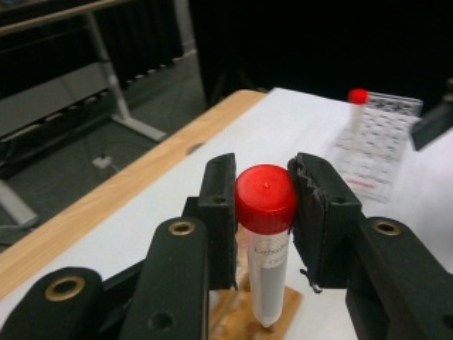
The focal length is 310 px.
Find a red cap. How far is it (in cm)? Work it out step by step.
Pixel: (266, 196)
Edge pixels: (266, 165), (266, 234)
Span in pixels = 234 − 165 = 69 px
Physical span ≈ 1.9 cm
Distance from the camera = focal length × physical span ÷ span in pixels = 310 × 1.9 ÷ 69 = 8.5 cm
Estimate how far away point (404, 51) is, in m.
0.889
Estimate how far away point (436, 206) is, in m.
0.387
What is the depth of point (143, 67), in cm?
240.3
